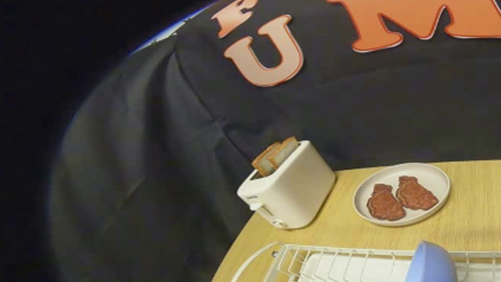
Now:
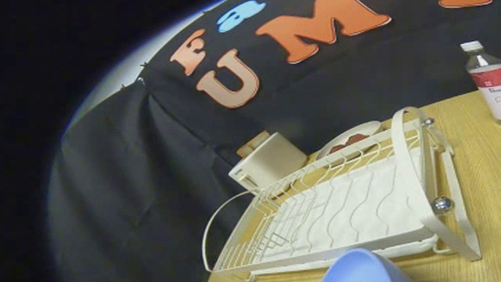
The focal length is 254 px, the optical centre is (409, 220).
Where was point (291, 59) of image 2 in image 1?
[359, 45]
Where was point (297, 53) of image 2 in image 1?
[369, 40]
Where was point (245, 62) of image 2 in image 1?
[295, 35]
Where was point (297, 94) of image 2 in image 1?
[347, 98]
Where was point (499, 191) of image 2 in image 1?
out of view
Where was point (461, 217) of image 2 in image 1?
out of view
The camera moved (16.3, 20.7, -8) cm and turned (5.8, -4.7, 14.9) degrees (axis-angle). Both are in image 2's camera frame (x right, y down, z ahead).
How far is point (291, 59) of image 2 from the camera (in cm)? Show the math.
In image 1: (359, 45)
Lens distortion: too large to triangulate
Depth ≈ 50.9 cm
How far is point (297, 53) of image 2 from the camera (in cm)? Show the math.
In image 1: (369, 40)
Lens distortion: too large to triangulate
Depth ≈ 49.5 cm
